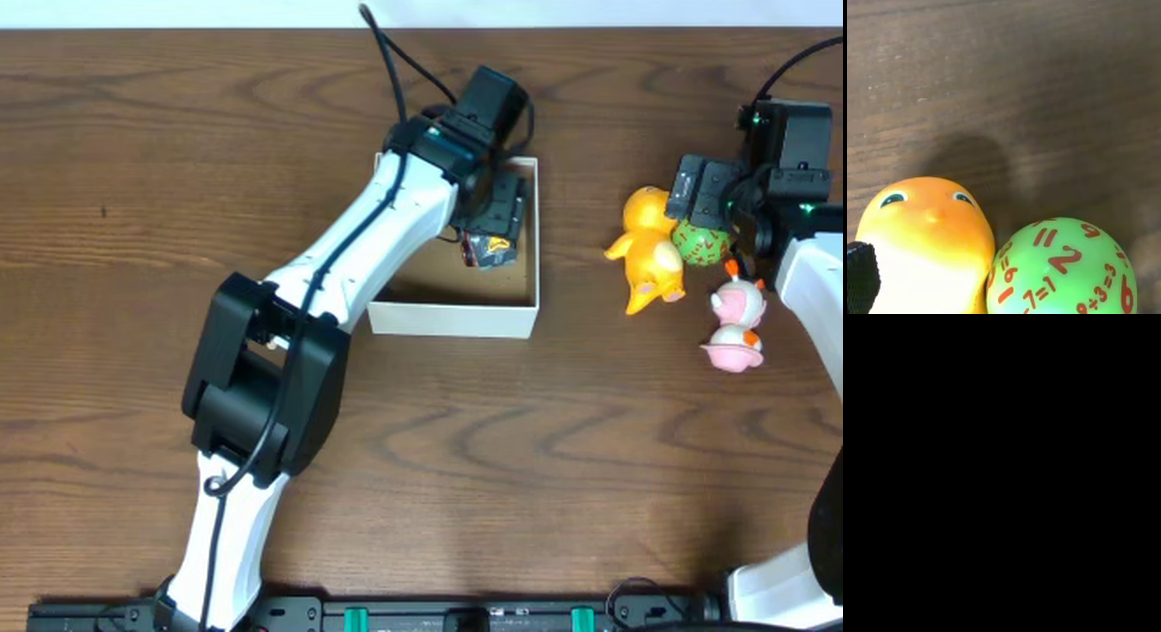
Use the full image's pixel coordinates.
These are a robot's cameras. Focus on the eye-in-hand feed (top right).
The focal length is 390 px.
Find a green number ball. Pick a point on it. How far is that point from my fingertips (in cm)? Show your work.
Where the fingertips would meet: at (1055, 278), depth ≈ 9.5 cm
Green number ball: at (1063, 287), depth ≈ 14.6 cm
Forward = object depth − fingertip depth = 14.6 − 9.5 = 5.1 cm
Right of the fingertips ≈ 0.3 cm
Down from the fingertips ≈ 2.2 cm
Total distance = √(forward² + right² + down²) = √(5.1² + 0.3² + 2.2²) = 5.6 cm
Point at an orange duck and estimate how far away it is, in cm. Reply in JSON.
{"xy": [923, 246], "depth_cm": 15.1}
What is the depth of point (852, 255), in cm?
8.8
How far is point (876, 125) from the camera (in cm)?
22.9
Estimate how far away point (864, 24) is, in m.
0.24
